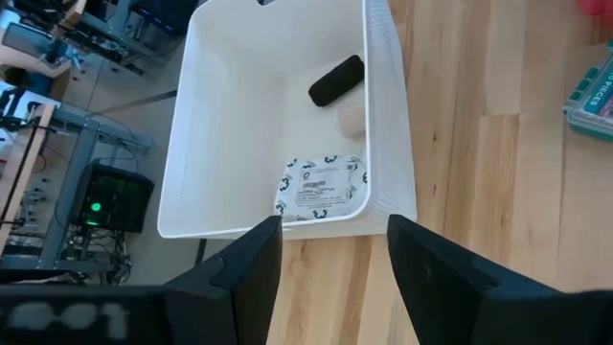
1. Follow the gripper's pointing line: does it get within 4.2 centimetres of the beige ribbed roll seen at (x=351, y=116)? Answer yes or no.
No.
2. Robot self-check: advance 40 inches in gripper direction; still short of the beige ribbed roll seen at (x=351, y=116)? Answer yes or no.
No.
